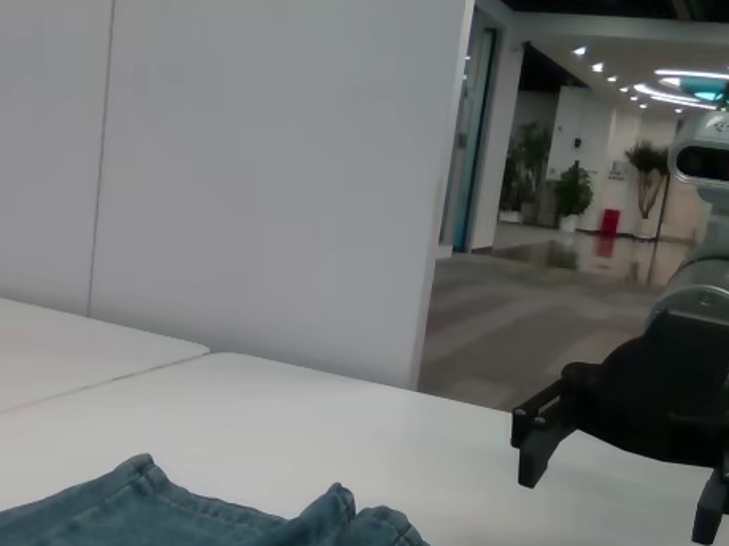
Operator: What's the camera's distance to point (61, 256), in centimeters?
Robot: 109.6 cm
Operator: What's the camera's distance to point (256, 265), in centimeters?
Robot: 101.3 cm
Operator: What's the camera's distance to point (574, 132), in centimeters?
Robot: 614.8 cm
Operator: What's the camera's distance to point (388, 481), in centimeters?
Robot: 66.5 cm
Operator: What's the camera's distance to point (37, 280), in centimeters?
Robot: 111.1 cm
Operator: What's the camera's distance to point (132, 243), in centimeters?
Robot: 106.2 cm
